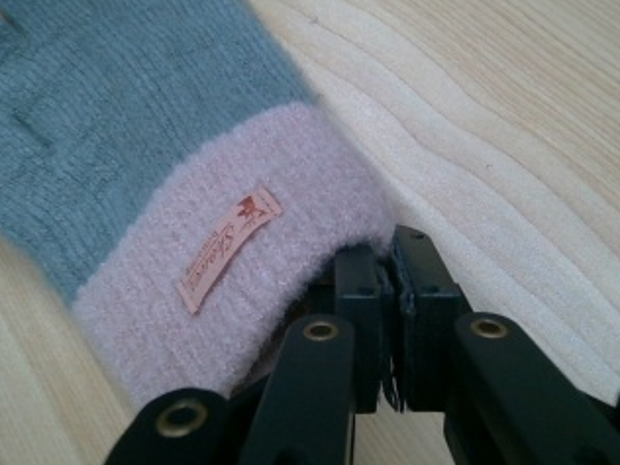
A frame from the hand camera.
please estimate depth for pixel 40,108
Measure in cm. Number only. 15.2
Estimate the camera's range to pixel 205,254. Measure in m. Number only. 0.100
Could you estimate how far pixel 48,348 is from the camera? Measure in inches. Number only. 5.5
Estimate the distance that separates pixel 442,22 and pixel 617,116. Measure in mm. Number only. 73
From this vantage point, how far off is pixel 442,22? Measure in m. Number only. 0.162
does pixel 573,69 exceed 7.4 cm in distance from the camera yep
